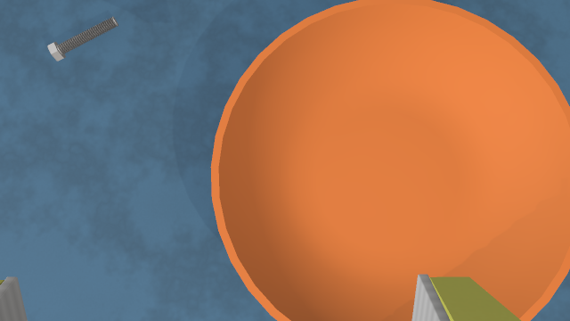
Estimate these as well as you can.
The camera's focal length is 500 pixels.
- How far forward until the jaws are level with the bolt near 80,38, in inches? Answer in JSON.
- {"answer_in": 5.9}
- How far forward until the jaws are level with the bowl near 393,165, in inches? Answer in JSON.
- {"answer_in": 4.5}
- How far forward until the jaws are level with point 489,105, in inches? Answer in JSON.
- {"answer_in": 4.6}
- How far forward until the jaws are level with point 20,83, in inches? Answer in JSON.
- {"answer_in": 5.8}
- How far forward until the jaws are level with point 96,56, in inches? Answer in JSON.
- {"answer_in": 6.0}
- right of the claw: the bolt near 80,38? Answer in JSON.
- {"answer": false}
